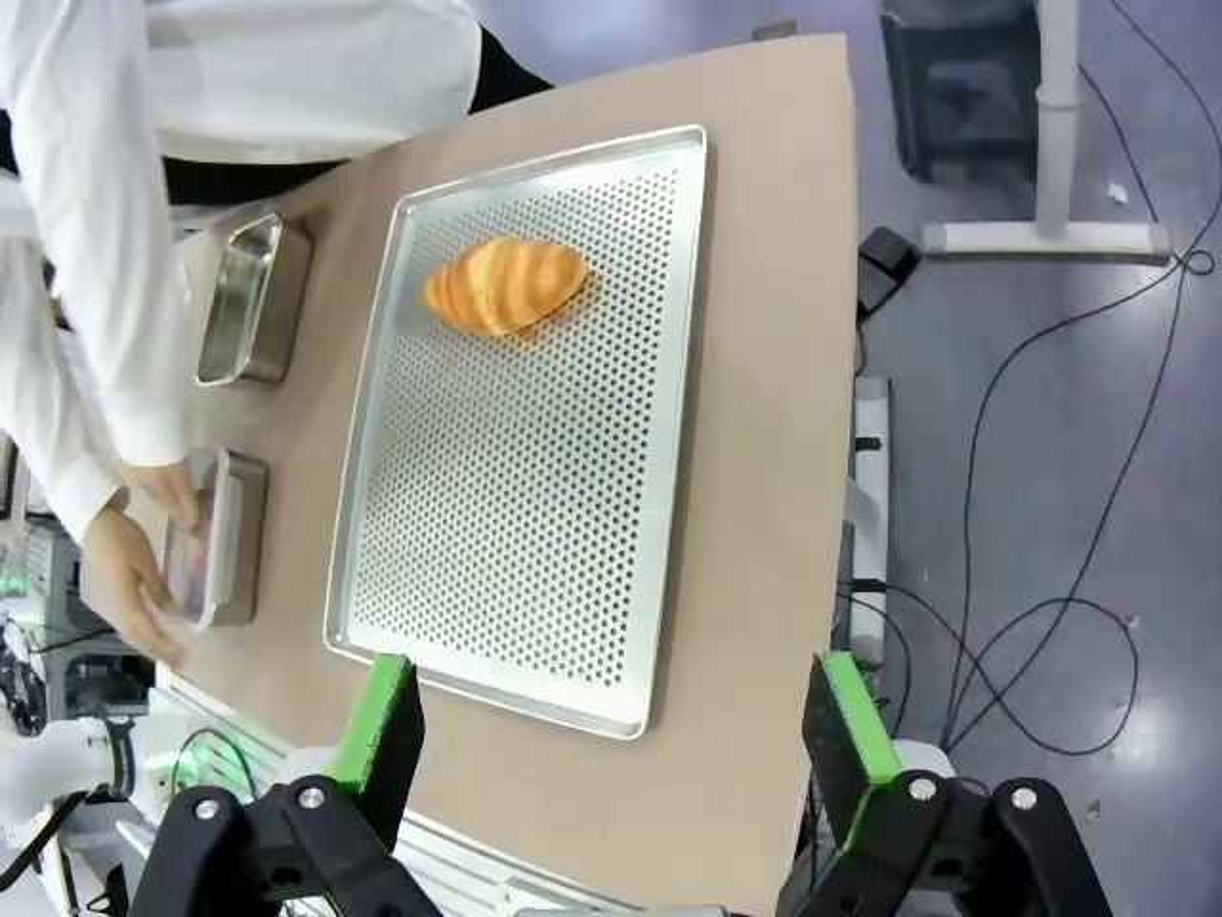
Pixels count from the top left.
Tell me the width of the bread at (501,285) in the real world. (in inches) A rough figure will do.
About 3 inches.
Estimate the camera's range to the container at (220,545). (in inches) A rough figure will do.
About 23 inches.
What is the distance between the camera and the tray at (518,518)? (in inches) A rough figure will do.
About 19 inches.
